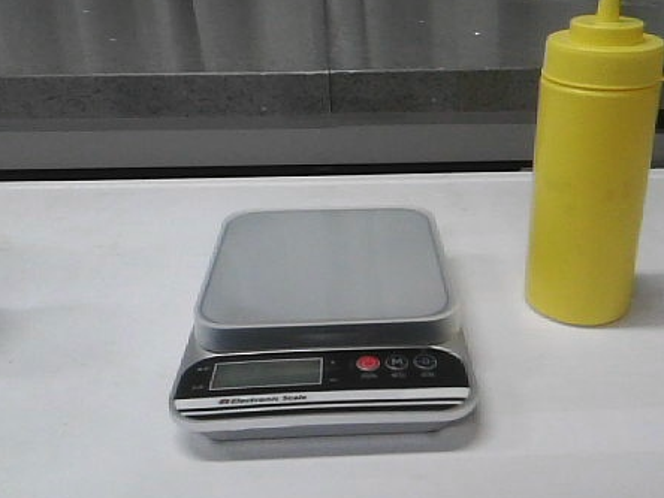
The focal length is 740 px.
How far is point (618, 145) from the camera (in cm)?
38.9
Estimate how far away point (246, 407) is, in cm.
33.8
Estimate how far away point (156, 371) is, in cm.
39.7
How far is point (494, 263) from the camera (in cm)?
50.2
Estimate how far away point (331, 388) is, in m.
0.35
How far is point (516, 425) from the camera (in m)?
0.35
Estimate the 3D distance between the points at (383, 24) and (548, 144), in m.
0.88
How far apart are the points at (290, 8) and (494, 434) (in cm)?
100.9
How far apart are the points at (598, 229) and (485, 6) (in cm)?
91.4
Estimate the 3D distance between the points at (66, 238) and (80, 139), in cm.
15.4
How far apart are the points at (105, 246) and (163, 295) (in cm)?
9.6
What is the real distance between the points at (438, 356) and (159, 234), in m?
0.28
